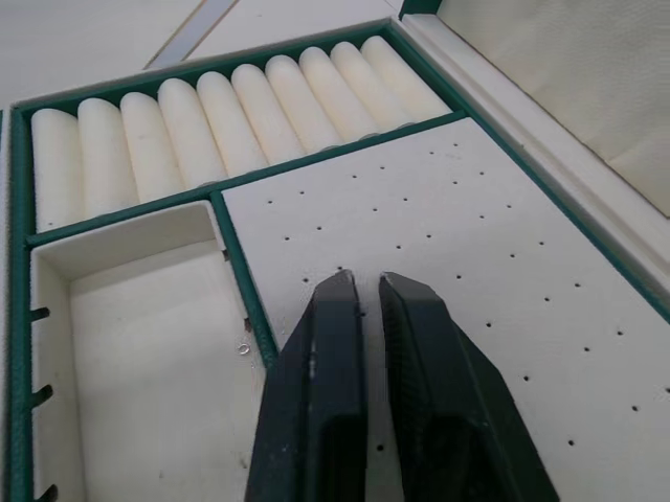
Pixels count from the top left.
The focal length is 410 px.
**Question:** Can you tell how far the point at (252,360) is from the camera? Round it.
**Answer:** 11 cm

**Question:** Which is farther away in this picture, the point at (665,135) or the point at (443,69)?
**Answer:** the point at (443,69)

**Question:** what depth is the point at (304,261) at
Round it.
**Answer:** 11 cm

